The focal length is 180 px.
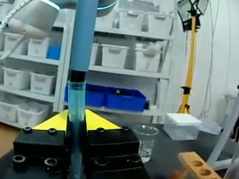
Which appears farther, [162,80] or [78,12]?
[162,80]

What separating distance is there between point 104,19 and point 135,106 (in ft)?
3.339

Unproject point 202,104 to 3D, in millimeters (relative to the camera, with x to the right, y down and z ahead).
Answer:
(1277, 293, 2542)

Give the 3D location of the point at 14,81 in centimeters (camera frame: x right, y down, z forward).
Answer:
(-118.3, -4.4, 181.3)

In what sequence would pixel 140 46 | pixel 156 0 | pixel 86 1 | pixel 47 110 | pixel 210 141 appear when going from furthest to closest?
pixel 156 0 > pixel 47 110 > pixel 140 46 > pixel 210 141 > pixel 86 1

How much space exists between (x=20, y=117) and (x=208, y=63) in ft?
8.699

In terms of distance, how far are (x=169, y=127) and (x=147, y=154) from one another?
25.0cm

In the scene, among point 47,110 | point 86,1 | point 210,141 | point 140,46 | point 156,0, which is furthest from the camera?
point 156,0

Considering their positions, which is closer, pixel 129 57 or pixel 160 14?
pixel 160 14

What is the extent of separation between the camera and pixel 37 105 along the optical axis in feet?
6.819

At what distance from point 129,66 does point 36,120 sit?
1.241 metres

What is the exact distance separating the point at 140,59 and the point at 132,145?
1830 millimetres

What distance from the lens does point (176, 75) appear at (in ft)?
8.098

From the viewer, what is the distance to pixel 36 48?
6.005ft

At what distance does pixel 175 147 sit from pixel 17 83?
1.868 metres

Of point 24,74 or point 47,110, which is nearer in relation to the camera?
point 24,74

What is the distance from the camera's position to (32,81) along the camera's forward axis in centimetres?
187.4

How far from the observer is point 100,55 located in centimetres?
196.8

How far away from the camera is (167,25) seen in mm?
1883

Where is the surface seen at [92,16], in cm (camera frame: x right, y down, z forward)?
(-1.3, -3.6, 8.3)

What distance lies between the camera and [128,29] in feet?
6.179

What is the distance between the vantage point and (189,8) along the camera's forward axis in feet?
5.983

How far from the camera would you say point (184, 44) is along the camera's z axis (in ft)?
7.940
